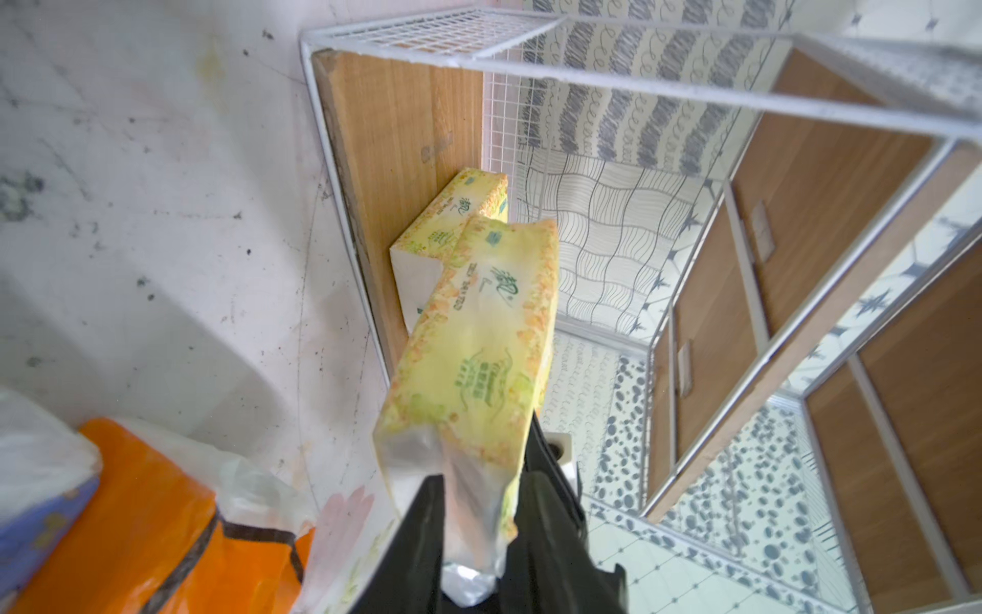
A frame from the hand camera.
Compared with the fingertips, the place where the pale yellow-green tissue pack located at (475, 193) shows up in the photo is higher.
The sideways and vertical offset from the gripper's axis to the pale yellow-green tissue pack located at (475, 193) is 0.7 centimeters to the left and 3.4 centimeters up.
